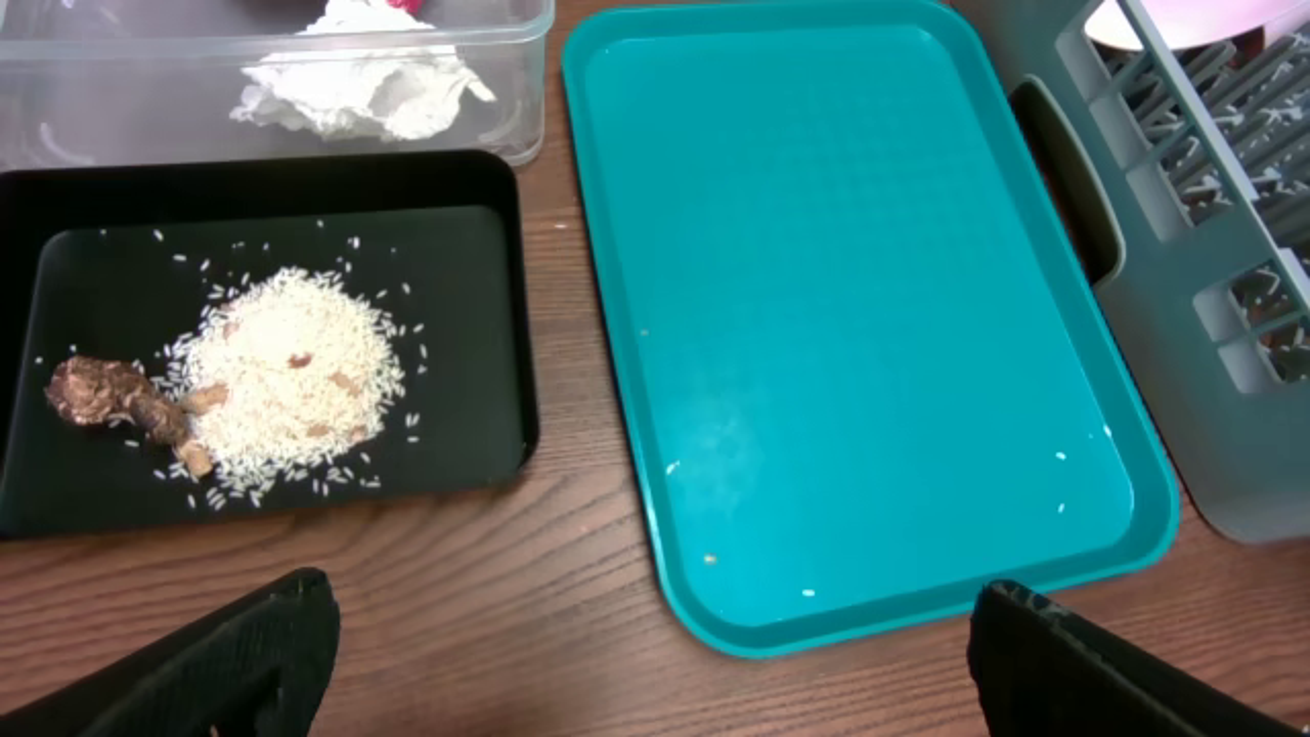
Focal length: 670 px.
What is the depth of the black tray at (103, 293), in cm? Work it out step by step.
True span ≈ 18.1 cm
Edges: (254, 163), (270, 511)
Apparent span = √((270 - 254)² + (511 - 163)²) = 348 px
Depth = focal length × true span / apparent span = 670 × 18.1 / 348 = 34.8 cm
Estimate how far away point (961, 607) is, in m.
0.338
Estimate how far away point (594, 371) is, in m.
0.372
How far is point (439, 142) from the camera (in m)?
0.392
